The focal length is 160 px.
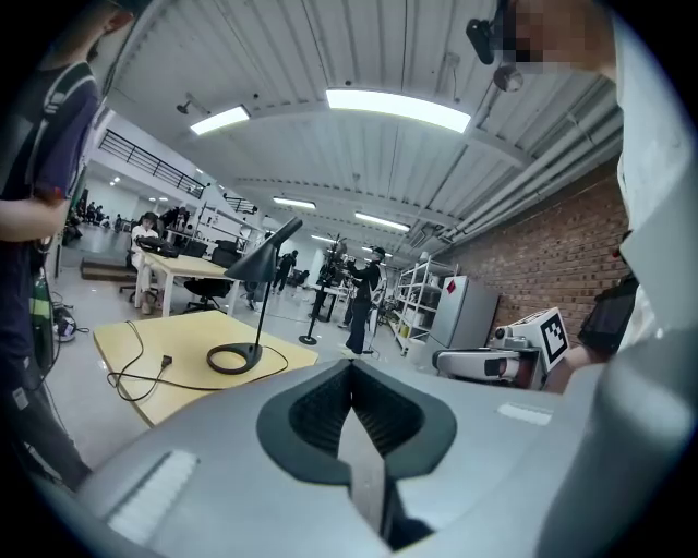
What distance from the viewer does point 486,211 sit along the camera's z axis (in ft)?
6.097

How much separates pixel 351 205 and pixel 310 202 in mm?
972

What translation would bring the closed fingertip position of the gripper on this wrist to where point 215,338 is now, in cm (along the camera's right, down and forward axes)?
(-50.9, 17.3, 39.6)

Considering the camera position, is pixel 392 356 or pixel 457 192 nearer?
pixel 457 192

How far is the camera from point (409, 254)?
5047 mm

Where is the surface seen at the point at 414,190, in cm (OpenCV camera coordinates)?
(115.5, -153.2, 252.8)

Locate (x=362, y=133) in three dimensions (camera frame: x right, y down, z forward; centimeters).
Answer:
(18.5, -182.8, 166.9)

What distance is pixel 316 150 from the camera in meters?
2.198

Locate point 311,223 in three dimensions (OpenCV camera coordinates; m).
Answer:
(-1.111, -1.676, 4.819)

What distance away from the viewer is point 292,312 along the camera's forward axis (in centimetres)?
376.0

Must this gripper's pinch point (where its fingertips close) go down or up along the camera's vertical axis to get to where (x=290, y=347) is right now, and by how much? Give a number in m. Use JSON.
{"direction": "down", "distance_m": 0.254}

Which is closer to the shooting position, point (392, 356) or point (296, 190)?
point (392, 356)

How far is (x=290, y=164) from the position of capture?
8.791ft

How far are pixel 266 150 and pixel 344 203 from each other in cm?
200.7

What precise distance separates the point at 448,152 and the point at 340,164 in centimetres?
165.2

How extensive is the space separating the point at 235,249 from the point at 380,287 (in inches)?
89.51

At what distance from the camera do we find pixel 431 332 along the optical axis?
2109mm

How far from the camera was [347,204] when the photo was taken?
3722 millimetres

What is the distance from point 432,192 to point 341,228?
112.66 inches

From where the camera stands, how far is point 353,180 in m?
2.801

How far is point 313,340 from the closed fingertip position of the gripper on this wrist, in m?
2.663

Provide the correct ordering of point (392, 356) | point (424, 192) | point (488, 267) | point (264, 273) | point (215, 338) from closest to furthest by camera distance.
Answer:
point (264, 273)
point (215, 338)
point (488, 267)
point (424, 192)
point (392, 356)

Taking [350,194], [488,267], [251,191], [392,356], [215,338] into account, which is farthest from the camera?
[251,191]

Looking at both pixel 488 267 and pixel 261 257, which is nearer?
pixel 261 257

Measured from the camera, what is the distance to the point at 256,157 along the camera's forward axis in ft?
8.372

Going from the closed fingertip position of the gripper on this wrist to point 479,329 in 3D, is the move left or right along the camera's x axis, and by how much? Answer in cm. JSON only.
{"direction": "right", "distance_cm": 156.9}

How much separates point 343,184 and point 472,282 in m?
2.854
